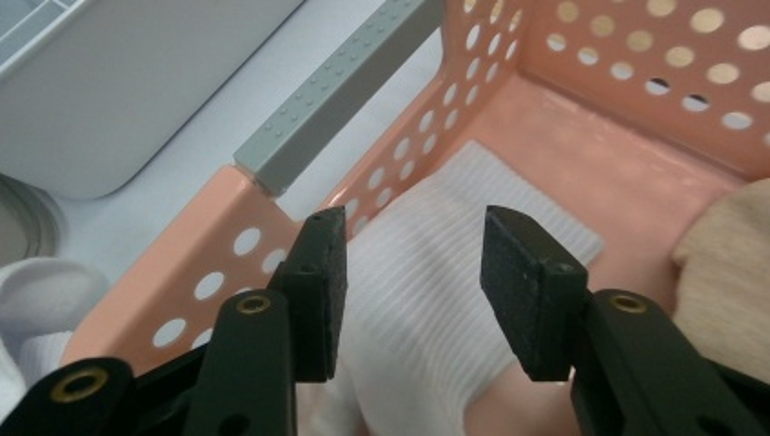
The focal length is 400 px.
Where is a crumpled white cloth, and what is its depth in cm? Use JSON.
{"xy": [29, 300], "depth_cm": 14.4}
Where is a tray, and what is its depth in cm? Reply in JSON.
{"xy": [26, 222], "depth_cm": 20.5}
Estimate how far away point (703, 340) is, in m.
0.119
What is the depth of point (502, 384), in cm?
14.7
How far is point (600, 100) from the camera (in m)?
0.180
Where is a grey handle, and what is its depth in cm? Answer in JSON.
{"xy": [335, 93], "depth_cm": 10.5}
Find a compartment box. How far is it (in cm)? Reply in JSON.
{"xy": [117, 82], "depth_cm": 16.9}
